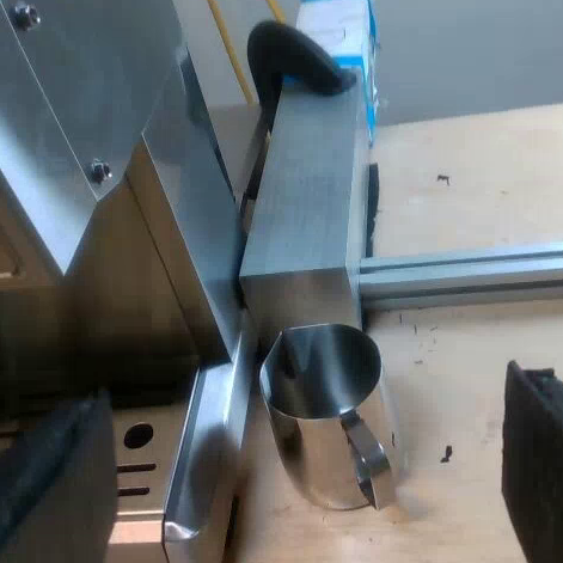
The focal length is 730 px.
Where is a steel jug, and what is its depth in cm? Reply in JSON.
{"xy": [314, 456], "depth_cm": 40.8}
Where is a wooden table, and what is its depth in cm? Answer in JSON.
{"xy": [500, 167], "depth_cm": 64.9}
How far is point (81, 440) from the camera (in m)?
0.093
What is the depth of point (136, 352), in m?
0.491
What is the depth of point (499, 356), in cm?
50.4
